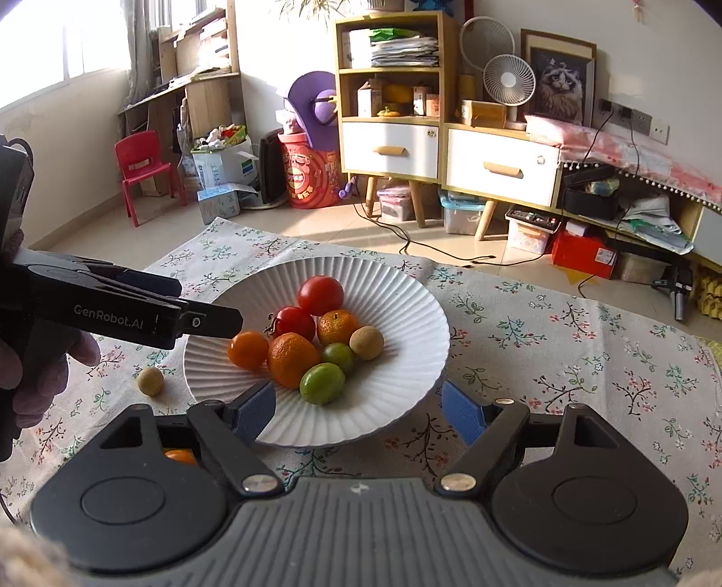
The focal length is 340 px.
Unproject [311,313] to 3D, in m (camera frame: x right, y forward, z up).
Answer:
(-0.041, 0.289, -0.006)

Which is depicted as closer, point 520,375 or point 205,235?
point 520,375

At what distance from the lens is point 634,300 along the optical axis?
817 millimetres

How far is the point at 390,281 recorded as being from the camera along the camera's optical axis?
1.014 ft

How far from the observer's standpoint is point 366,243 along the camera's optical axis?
3.769ft

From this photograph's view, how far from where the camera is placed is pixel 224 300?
0.296 m

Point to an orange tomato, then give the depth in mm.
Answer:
[248,348], 242 mm

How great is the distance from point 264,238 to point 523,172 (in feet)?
2.701

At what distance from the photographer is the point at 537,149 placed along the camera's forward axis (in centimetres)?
81.6

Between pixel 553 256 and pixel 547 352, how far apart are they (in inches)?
35.24

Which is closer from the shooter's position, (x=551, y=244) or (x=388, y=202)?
(x=551, y=244)

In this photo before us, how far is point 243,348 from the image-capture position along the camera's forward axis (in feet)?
0.790

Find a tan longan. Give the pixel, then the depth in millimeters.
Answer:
(367, 343), 254 millimeters

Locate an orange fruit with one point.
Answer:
[181, 456]

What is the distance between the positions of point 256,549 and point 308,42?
165.9 centimetres

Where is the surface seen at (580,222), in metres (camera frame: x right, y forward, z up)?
(0.719, 0.894, 0.271)

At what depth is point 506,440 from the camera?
71mm

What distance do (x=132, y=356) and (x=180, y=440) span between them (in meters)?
0.290

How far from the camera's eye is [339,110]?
106.5cm

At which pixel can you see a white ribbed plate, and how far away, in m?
[406, 316], 0.280 m

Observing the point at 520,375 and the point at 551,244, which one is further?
the point at 551,244
